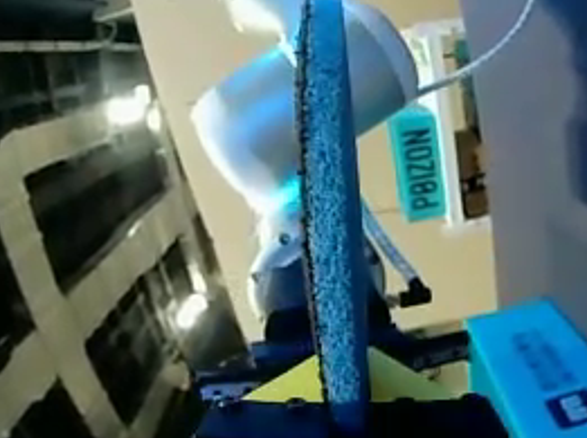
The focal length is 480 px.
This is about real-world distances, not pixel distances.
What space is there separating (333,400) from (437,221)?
248.1 centimetres

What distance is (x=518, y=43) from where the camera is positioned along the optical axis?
1.918 ft

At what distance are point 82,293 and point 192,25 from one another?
5.211 metres

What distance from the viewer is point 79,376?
18.899 feet

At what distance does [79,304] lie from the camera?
19.911 ft

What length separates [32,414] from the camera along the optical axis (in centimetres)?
474.2

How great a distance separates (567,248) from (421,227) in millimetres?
1945

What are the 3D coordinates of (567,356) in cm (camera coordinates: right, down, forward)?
(33.7, 18.3, 51.0)

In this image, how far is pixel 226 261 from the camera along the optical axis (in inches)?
104.07

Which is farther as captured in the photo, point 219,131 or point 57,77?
point 57,77

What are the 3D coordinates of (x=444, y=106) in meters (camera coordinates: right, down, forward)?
(0.527, -0.393, 1.578)

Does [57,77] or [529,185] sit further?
[57,77]

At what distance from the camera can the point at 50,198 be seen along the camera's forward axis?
19.815 feet

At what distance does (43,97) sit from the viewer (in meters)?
5.907

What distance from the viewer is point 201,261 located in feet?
26.688

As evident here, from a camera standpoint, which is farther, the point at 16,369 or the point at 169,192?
the point at 169,192

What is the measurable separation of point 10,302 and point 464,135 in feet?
18.242
